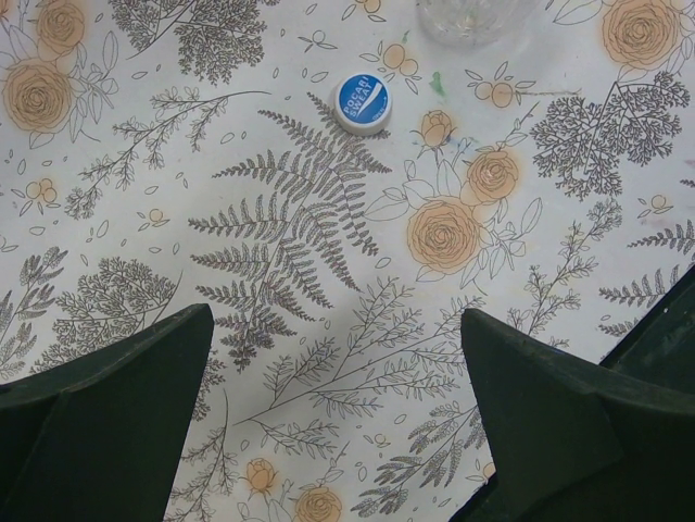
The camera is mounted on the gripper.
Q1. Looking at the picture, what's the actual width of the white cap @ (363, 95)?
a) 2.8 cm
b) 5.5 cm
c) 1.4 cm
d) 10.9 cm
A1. a)

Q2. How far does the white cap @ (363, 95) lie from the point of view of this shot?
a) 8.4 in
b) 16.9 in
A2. a)

